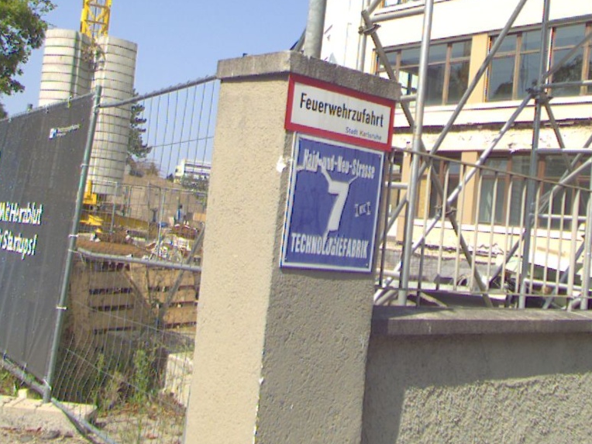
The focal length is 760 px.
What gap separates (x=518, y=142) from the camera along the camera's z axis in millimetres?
25991

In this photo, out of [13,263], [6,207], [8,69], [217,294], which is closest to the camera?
[13,263]

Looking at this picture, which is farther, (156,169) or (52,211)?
(156,169)

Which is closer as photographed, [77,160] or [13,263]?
[77,160]

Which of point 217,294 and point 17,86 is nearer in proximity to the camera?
point 217,294

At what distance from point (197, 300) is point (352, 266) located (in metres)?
4.35

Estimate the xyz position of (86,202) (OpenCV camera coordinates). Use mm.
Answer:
(-1305, -119, 4782)

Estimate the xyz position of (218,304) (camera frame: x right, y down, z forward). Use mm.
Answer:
(-1280, 1313, 12828)

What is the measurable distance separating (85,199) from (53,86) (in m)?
21.6

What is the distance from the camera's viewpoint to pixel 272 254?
288 cm

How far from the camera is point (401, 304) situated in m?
4.32

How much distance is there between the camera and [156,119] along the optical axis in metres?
3.95

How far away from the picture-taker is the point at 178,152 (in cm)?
380

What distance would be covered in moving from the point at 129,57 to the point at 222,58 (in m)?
23.6

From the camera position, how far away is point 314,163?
2935 mm

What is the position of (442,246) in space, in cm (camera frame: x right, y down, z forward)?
(74, 11, 383)

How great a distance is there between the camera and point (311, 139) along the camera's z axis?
294 centimetres

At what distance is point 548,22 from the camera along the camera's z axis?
604cm

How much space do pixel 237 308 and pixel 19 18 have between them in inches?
775

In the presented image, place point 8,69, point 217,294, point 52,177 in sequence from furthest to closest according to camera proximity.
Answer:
point 8,69
point 217,294
point 52,177

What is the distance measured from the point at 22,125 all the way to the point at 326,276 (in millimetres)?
3910

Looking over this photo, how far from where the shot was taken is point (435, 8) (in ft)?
14.6

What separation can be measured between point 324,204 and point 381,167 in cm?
35
